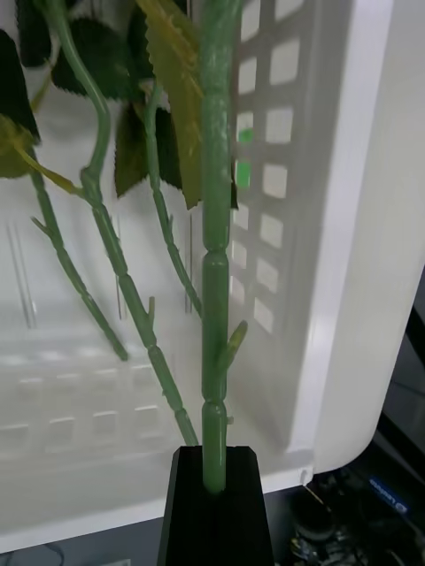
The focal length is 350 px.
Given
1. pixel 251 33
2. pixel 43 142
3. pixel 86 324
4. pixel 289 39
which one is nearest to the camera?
pixel 289 39

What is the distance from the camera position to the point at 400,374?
1500mm

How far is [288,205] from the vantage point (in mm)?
164

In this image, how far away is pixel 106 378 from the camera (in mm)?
252

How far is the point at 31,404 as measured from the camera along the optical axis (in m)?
0.228

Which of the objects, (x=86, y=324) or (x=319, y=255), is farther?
(x=86, y=324)

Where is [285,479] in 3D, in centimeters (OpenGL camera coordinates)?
(4.2, -10.7, -18.8)

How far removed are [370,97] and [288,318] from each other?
0.102 metres

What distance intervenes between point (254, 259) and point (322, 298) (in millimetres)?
57

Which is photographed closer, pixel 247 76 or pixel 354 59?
pixel 354 59

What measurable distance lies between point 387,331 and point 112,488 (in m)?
0.266

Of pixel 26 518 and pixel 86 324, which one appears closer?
pixel 26 518

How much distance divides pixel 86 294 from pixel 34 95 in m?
0.116

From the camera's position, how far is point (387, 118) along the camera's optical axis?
0.784ft

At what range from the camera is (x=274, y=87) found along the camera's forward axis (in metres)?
0.158

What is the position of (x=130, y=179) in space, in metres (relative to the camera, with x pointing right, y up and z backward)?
(-0.044, 0.059, -0.197)

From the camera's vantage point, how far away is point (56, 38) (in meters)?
0.159

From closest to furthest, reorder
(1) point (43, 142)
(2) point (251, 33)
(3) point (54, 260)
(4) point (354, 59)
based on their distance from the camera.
(4) point (354, 59) → (2) point (251, 33) → (1) point (43, 142) → (3) point (54, 260)

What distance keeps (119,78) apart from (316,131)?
0.088m

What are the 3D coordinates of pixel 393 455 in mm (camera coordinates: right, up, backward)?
(317, -294, -588)

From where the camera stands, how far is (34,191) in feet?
0.648

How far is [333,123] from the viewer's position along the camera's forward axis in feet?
0.424

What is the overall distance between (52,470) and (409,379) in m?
1.693
